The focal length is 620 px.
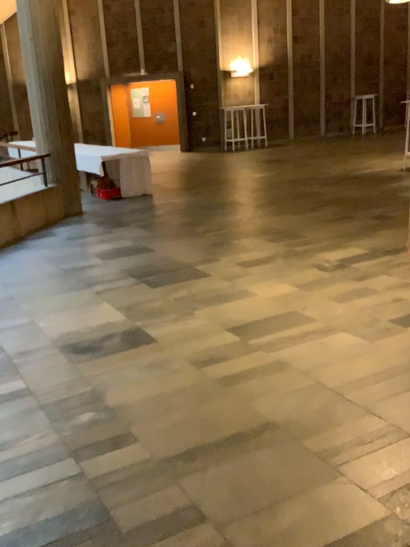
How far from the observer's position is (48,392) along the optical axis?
3442 millimetres

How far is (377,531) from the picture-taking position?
87.2 inches

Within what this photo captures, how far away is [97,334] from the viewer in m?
4.24

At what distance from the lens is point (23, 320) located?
4.63 metres

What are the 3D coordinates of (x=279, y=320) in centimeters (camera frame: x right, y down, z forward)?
(52, 33, 431)

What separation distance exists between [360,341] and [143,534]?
207 centimetres

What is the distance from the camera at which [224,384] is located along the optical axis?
342cm

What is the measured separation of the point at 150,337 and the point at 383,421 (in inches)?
68.2

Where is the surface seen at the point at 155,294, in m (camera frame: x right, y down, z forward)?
(-0.40, 0.17, 4.99)

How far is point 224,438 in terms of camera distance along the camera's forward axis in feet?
9.45

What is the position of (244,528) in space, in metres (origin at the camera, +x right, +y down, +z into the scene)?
(0.15, 0.93, 2.27)

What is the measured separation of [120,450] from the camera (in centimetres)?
284

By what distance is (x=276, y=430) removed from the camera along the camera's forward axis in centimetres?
292

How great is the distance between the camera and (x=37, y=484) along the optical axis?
2604 millimetres
